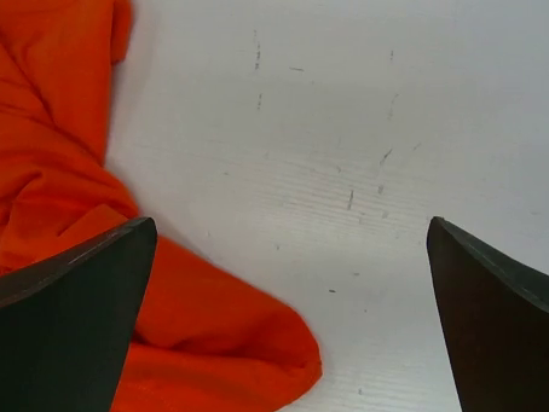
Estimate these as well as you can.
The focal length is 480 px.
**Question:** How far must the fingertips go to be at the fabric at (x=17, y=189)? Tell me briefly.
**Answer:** Approximately 26.8 cm.

